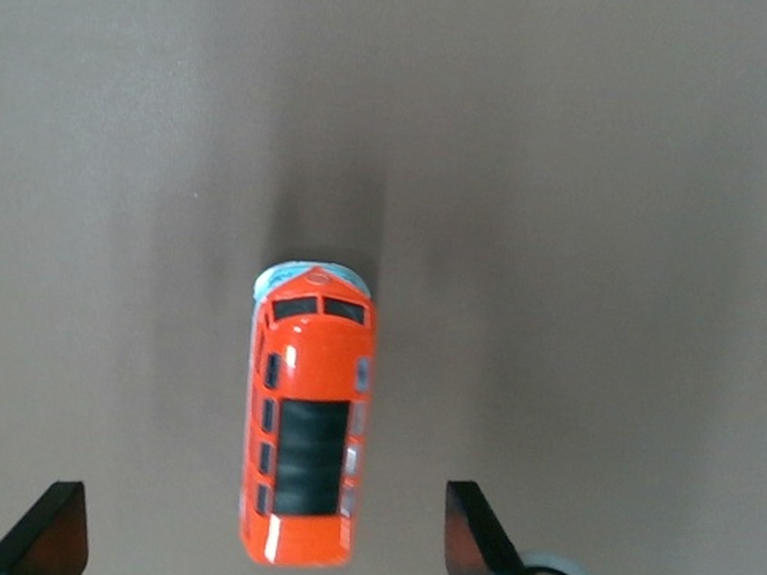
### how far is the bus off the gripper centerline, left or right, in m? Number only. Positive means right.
0.012

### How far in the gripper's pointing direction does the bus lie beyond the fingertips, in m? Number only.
0.068

